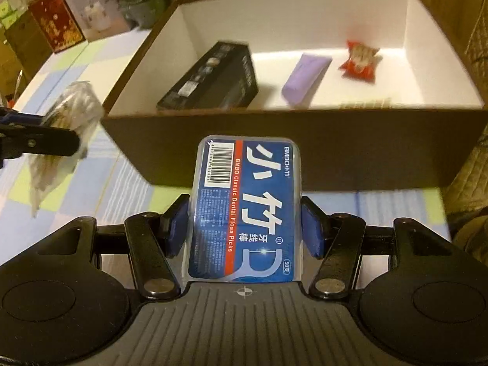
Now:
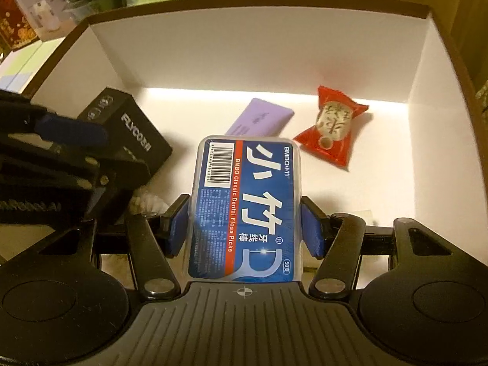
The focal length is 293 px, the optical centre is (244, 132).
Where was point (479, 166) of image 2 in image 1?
[446, 41]
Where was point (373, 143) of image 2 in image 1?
[386, 70]
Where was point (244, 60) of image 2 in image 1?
[297, 26]
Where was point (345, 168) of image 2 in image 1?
[373, 84]
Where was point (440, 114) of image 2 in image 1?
[423, 37]
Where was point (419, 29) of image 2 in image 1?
out of view
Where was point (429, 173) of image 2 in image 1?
[425, 72]
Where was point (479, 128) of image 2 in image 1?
[442, 27]
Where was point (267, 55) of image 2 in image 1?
[312, 21]
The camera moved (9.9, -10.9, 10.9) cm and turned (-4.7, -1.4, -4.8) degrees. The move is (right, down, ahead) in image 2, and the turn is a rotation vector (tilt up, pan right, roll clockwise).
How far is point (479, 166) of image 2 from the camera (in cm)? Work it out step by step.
In image 1: (446, 41)
Lens distortion: too large to triangulate
Estimated depth ≈ 10.8 cm
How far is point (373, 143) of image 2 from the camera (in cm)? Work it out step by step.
In image 1: (386, 70)
Lens distortion: too large to triangulate
Estimated depth ≈ 24.6 cm
